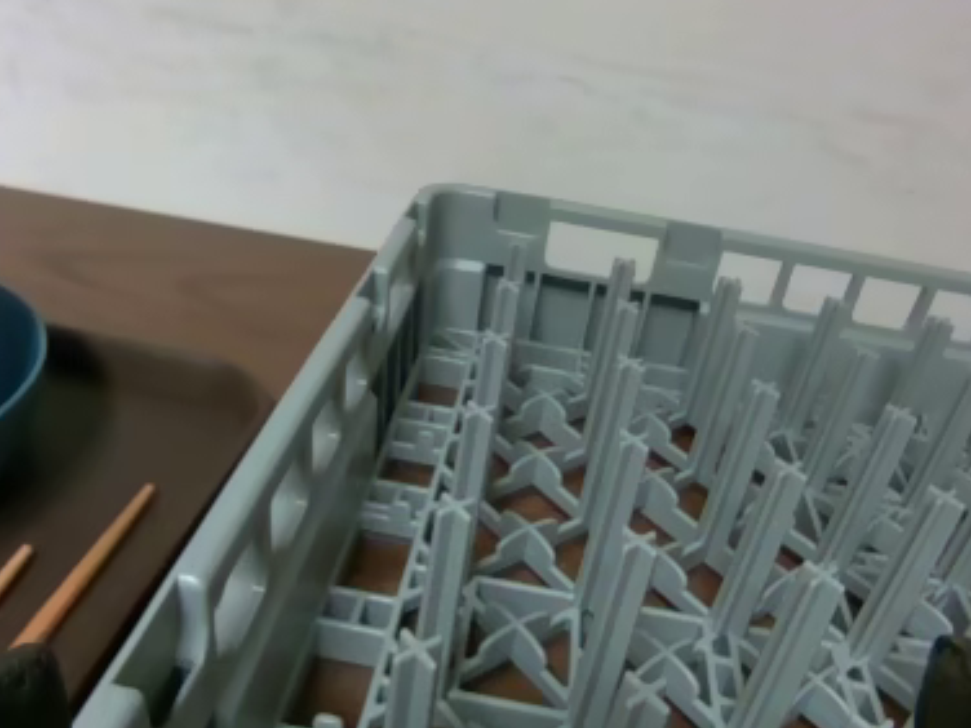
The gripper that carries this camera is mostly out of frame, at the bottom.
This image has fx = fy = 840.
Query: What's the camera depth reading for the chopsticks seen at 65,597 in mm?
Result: 296
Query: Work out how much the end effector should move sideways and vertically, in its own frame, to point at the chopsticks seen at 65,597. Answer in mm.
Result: 153 left / 114 down
